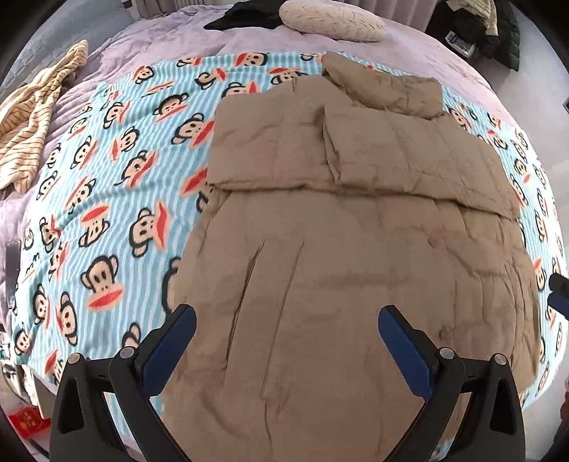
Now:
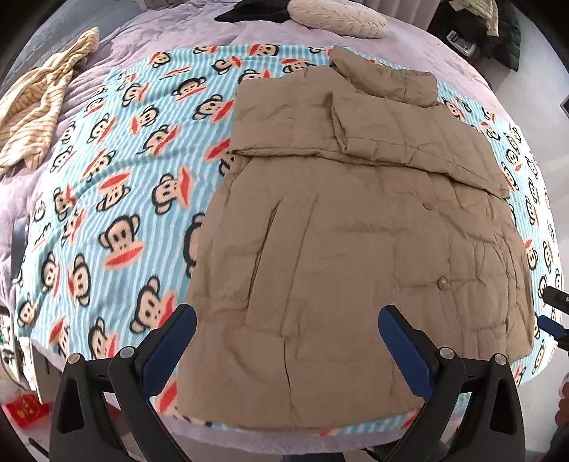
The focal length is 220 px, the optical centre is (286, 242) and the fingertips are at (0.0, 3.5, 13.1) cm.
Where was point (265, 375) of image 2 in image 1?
[246, 433]
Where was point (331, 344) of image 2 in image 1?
[315, 408]
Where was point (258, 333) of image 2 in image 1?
[238, 395]
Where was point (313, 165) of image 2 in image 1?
[300, 199]
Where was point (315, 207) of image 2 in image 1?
[301, 254]
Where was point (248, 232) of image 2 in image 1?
[224, 285]
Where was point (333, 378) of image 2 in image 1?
[317, 439]
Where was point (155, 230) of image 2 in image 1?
[133, 274]
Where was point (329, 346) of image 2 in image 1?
[313, 410]
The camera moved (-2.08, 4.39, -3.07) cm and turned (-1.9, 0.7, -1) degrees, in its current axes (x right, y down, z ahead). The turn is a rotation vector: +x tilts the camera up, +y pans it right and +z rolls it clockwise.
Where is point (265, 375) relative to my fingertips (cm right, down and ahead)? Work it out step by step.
In image 1: (246, 433)
Lens distortion: too large to triangulate
Depth ~ 17.5 cm
Right of the camera ~ -1.9 cm
Down from the camera ~ 12.1 cm
Offset = (right, down, depth) - fingertips = (-1.9, 12.1, 17.5) - (0.0, 3.5, 13.1) = (-1.9, 8.6, 4.4) cm
Would the fingertips close on that exact spot? no
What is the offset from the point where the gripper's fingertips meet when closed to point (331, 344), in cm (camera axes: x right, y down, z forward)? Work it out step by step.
In image 1: (315, 408)
Lens distortion: too large to triangulate
Depth ~ 18.6 cm
Right of the camera ~ 4.2 cm
Down from the camera ~ 9.5 cm
Offset = (right, down, depth) - fingertips = (4.2, 9.5, 18.6) - (0.0, 3.5, 13.1) = (4.2, 6.0, 5.5) cm
Would the fingertips close on that exact spot? no
